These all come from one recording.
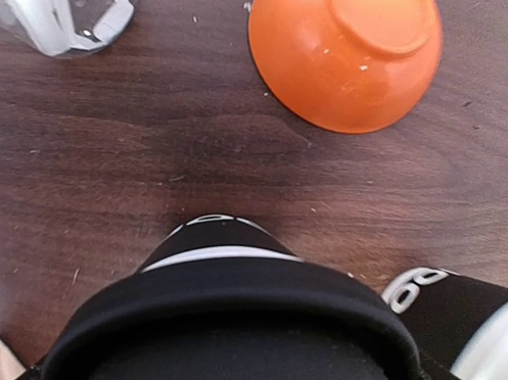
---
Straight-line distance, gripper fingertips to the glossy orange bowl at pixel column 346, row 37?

0.132 m

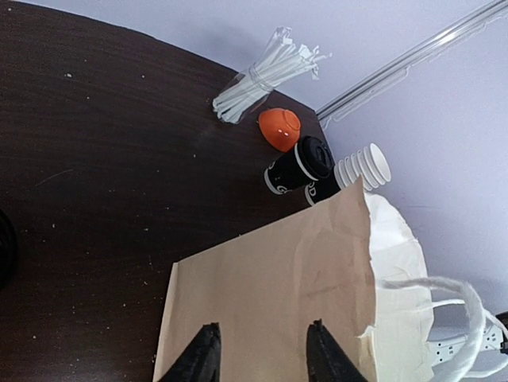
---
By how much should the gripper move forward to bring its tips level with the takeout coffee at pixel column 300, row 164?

0.387 m

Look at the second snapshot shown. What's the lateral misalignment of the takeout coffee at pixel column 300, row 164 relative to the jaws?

0.062 m right

